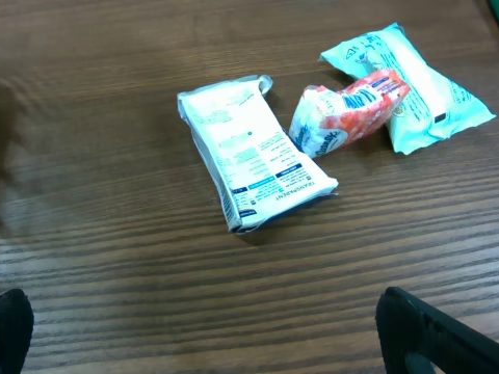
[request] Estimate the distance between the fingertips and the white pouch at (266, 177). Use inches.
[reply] 5.5 in.
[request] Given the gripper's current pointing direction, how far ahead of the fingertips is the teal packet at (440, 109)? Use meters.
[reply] 0.174 m.
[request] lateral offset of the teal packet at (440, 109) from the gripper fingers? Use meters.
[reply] Right by 0.171 m.
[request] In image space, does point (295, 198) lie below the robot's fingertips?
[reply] No.
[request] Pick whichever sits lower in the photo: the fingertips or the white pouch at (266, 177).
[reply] The fingertips.
